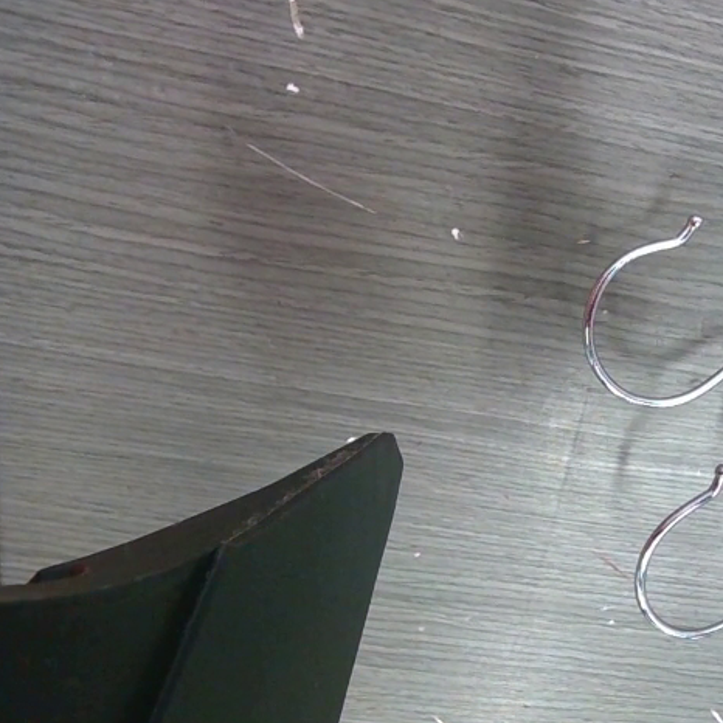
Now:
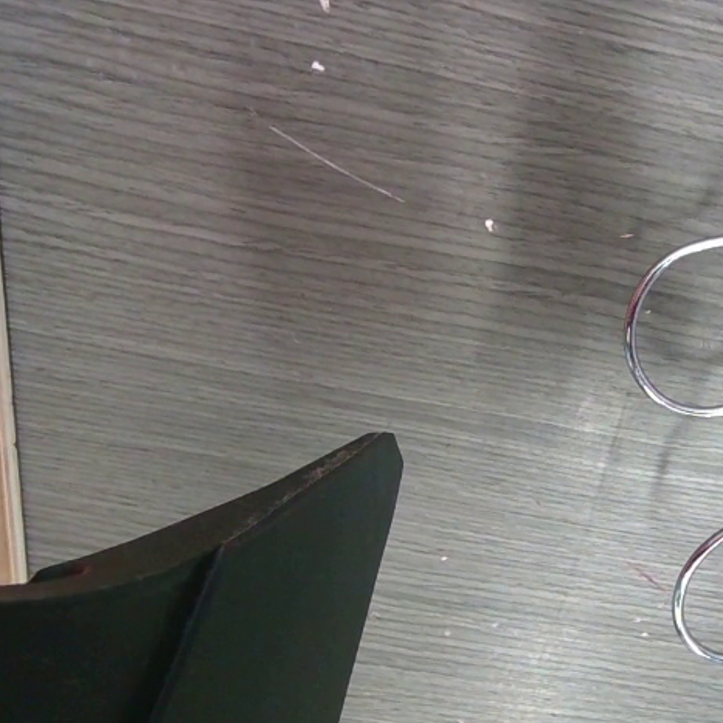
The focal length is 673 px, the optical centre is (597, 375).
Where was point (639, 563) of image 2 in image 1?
[605, 553]
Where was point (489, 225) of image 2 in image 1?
[455, 234]
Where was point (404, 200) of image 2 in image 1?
[375, 212]
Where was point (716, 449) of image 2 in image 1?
[672, 440]
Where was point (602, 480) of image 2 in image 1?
[567, 472]
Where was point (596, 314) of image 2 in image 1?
[557, 315]
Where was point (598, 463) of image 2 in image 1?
[562, 456]
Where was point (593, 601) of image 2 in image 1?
[561, 591]
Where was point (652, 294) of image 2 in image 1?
[608, 295]
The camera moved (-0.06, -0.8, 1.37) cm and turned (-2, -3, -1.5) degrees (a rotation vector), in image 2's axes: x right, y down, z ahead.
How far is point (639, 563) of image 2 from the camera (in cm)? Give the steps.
In image 1: (605, 553)
Lens distortion: small
Corrected for the turn = (605, 553) rotated by (2, 3, 1.5) degrees = (636, 529)
Parallax in y = 529 − 563 = -34 px
Pixels from centre = 529 − 375 = 154 px
Depth = (focal length × move down − pixels from centre × move ahead) / parallax = (673 × (-0.8) − 154 × 1.37) / (-34) = (-538.4 − 210.98) / (-34) = -749.38 / (-34) = 22.0 cm
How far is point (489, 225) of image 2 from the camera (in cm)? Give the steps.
In image 1: (455, 234)
Lens distortion: small
Corrected for the turn = (455, 234) rotated by (2, 3, 1.5) degrees = (494, 208)
Parallax in y = 208 − 225 = -17 px
Pixels from centre = 208 − 375 = -167 px
Depth = (focal length × move down − pixels from centre × move ahead) / parallax = (673 × (-0.8) − (-167) × 1.37) / (-17) = (-538.4 − (-228.79)) / (-17) = -309.61 / (-17) = 18.2 cm
